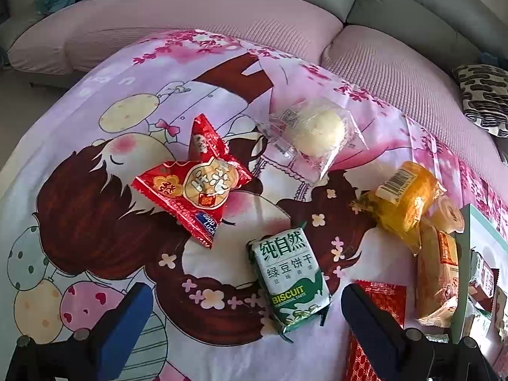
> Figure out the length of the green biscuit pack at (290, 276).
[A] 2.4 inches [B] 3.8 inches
A
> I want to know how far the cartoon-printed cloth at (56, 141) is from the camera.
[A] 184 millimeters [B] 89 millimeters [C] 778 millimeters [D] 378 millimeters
A
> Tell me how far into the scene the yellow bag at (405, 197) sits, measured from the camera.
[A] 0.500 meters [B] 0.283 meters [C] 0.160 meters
C
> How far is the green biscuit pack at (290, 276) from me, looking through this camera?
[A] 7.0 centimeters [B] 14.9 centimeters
B
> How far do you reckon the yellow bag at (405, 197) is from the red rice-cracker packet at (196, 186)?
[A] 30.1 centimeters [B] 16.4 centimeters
B
